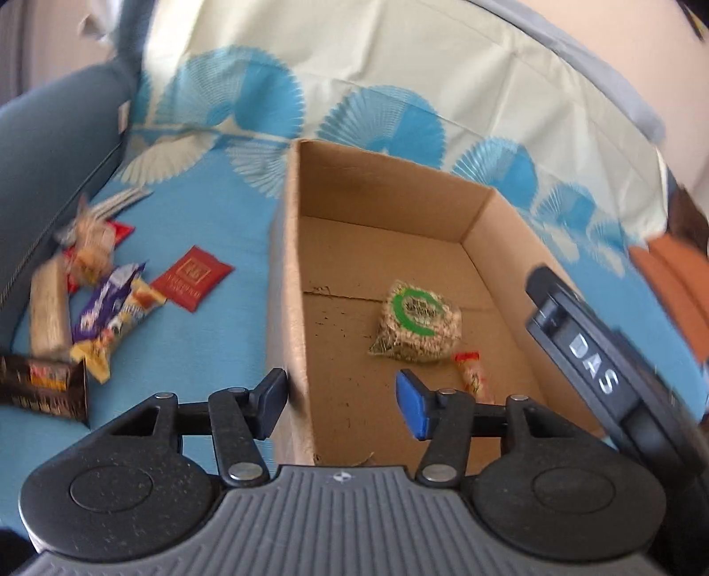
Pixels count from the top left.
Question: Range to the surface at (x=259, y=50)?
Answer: 0.431m

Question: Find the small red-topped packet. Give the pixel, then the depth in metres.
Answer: (x=472, y=374), 0.284m

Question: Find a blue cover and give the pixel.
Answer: (x=213, y=230)

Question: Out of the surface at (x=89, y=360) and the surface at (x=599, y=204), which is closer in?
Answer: the surface at (x=89, y=360)

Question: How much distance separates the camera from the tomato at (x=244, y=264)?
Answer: not in frame

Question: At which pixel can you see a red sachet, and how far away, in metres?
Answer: (x=193, y=278), 0.313m

